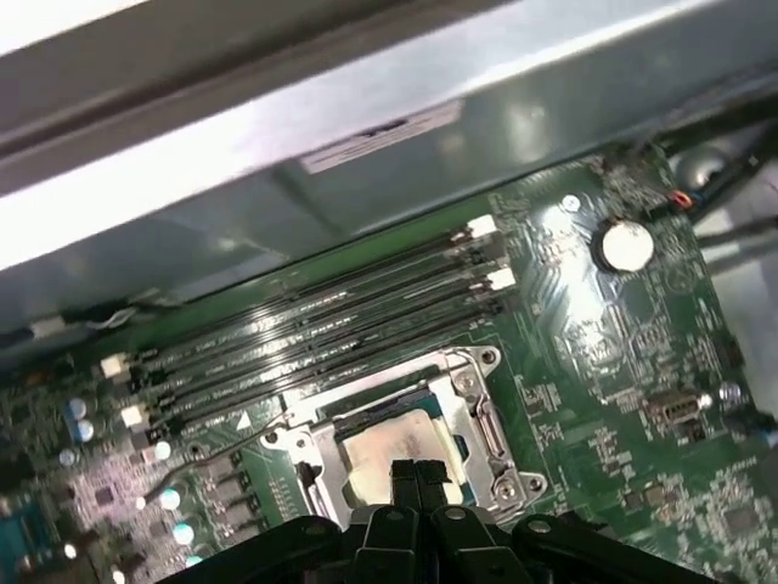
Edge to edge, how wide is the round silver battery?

Roughly 2.1 cm.

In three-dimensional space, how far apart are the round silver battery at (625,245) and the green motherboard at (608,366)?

4.9 cm or so.

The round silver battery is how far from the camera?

18.9 cm from the camera.

